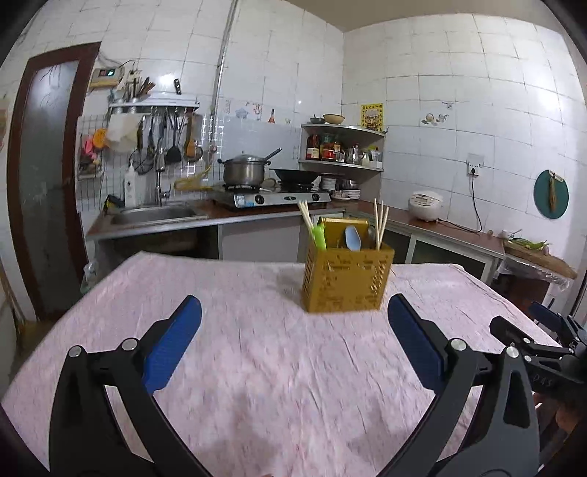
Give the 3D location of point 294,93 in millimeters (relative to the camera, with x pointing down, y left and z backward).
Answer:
(-1229, -11, -1713)

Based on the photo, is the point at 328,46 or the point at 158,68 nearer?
the point at 158,68

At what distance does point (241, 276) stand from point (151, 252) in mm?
646

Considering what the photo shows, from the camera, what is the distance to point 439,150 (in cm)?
144.9

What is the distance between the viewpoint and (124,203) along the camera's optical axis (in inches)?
42.95

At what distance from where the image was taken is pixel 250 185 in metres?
1.268

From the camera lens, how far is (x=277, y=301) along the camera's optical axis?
0.427m

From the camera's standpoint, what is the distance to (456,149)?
1332 mm

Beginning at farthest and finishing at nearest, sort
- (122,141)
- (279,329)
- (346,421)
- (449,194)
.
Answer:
(449,194), (122,141), (279,329), (346,421)

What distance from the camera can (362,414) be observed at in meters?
0.198

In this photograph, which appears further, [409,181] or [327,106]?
[327,106]

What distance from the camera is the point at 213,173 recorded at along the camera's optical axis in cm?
148.9

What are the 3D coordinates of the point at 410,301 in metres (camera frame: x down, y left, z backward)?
(0.153, -0.267, -0.450)

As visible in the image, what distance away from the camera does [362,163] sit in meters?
1.827

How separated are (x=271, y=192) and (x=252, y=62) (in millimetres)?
1120

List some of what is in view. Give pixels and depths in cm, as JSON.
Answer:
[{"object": "tabletop", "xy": [257, 349], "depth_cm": 30.2}]

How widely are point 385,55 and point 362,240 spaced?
7.244ft

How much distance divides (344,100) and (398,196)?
3.839 feet
